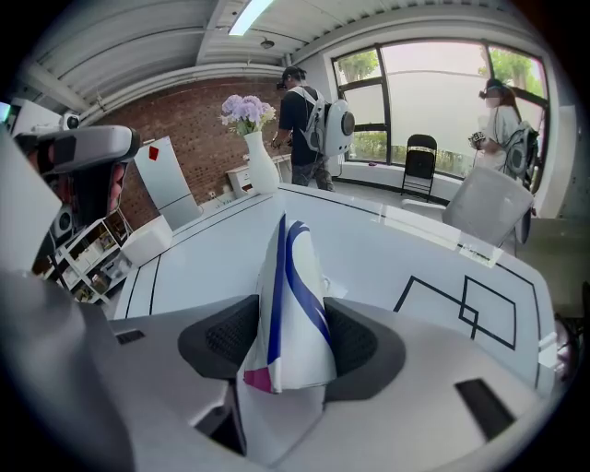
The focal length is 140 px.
What is the true 3D distance from point (354,248) to point (374,135)? Reply in plain English. -> roughly 2.96 m
Check if point (225,145) is closer to camera than point (354,248). (Y/N) -> N
What's the distance to point (200,191) from the camera position? Reply in plain English. -> It's roughly 2.27 m from the lens.
How far back from the lens is point (361,163)? Reply in plain English. -> About 2.41 m from the camera.
Estimate depth: point (374,135). Reply in plain English. -> Somewhere near 2.04 m.
